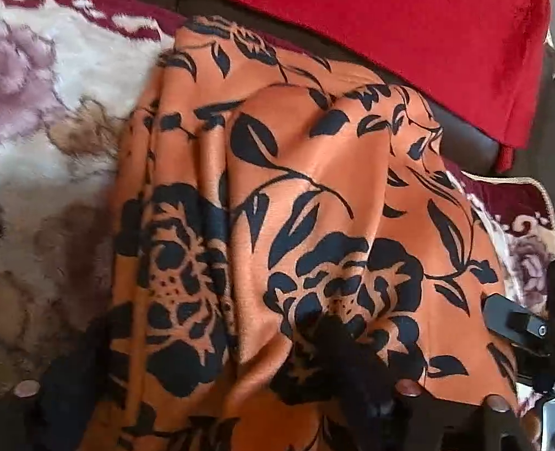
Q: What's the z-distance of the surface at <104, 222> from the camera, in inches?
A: 5.7
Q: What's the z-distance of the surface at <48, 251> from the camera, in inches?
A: 4.7
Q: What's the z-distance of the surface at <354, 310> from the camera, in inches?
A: 4.5
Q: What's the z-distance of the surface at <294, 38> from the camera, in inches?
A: 13.5
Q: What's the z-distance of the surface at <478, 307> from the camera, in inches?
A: 5.4
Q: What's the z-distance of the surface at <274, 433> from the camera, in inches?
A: 3.2
